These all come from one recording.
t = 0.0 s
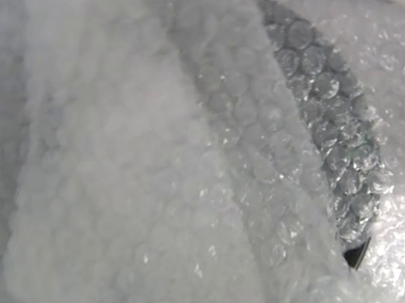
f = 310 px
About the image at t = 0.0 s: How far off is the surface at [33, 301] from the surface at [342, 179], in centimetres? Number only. 16.2
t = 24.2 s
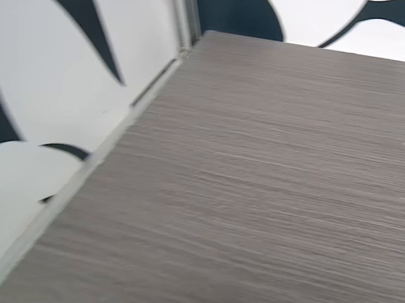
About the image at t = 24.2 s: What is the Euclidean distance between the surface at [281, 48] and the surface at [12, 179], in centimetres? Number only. 35.3
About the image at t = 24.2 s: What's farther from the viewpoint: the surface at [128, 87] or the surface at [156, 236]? surface at [128, 87]
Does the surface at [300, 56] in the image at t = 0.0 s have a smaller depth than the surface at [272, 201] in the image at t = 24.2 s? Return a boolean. true
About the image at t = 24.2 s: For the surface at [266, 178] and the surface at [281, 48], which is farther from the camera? surface at [281, 48]
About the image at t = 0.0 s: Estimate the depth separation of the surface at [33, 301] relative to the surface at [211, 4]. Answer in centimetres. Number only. 2.9
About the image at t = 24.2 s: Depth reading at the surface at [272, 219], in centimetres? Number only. 24.1
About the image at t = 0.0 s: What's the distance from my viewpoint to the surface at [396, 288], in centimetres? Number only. 12.8
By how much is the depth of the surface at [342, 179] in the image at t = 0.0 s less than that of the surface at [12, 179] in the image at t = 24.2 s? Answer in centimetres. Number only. 17.9
